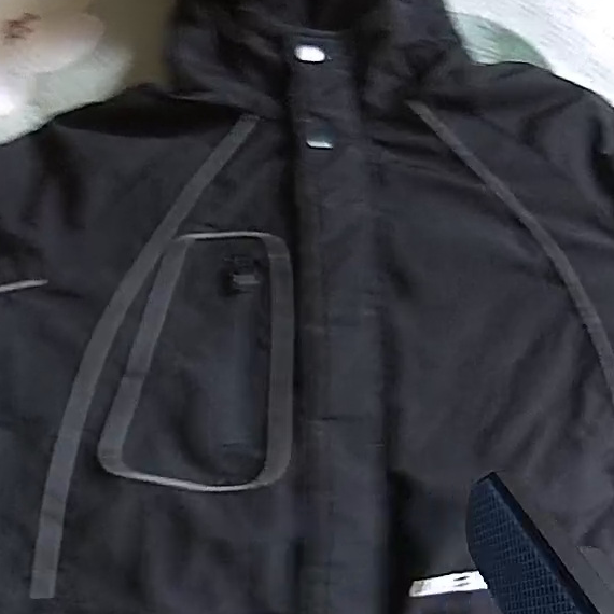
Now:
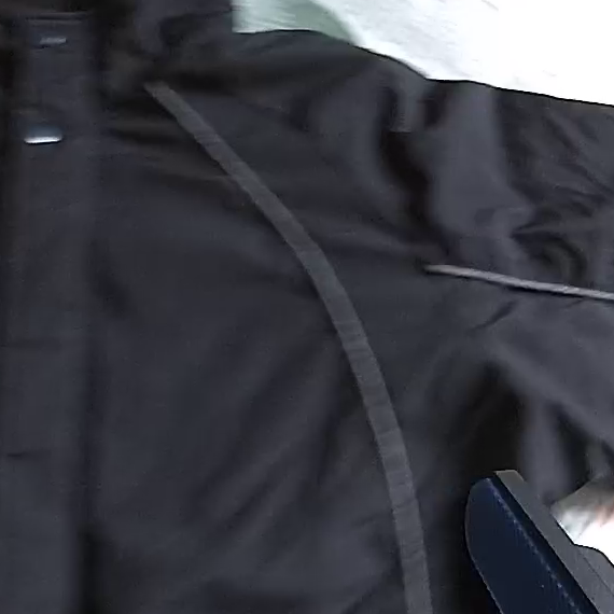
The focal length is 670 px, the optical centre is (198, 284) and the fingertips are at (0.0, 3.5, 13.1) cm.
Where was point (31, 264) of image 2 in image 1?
[329, 255]
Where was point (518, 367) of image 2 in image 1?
out of view
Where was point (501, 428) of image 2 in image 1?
out of view
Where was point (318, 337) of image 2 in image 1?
[564, 315]
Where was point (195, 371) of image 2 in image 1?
[474, 342]
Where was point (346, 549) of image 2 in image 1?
[594, 478]
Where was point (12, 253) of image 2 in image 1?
[310, 245]
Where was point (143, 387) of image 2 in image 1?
[431, 357]
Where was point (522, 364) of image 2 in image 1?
out of view
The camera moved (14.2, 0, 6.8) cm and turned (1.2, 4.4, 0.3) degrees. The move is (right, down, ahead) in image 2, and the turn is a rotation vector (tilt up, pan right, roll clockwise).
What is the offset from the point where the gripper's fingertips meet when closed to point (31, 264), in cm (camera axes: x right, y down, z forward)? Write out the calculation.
Match in image 1: (329, 255)
Lens distortion: small
With the camera's turn undone = (329, 255) rotated by (-1.2, -4.4, -0.3) degrees = (276, 269)
Disparity in x = 276 - 31 = 245 px
Pixels from centre = 276 - 198 = 78 px
Depth = (focal length * move right - pixels from centre * move ahead) / disparity = (670 * 14.2 - 78 * 6.8) / 245 = (9514 - 530.4) / 245 = 8983.6 / 245 = 36.7 cm
Right of the camera ~ -9.3 cm
Down from the camera ~ -1.1 cm
Offset = (right, down, depth) - fingertips = (-9.3, -1.1, 36.7) - (0.0, 3.5, 13.1) = (-9.3, -4.6, 23.6) cm
Is that point where the fingertips would close? no
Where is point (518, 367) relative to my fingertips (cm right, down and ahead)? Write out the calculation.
Match in image 1: out of view, so can't triangulate
Depth ~ 29.4 cm
Right of the camera ~ 15.4 cm
Down from the camera ~ 4.0 cm
Offset = (right, down, depth) - fingertips = (15.4, 4.0, 29.4) - (0.0, 3.5, 13.1) = (15.4, 0.5, 16.3) cm
Is that point where the fingertips would close? no
